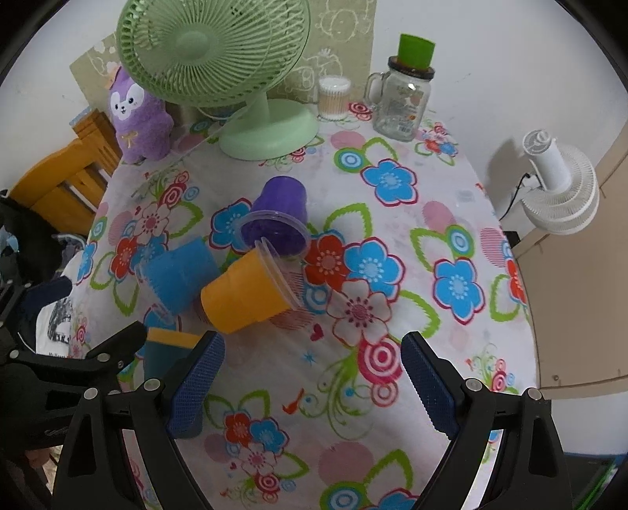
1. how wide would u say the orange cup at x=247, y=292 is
5.9 cm
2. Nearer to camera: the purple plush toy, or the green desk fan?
the green desk fan
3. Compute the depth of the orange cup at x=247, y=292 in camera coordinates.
20.2 cm
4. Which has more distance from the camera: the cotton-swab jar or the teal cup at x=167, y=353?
the cotton-swab jar
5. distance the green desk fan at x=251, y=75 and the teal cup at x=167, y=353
29.3 cm
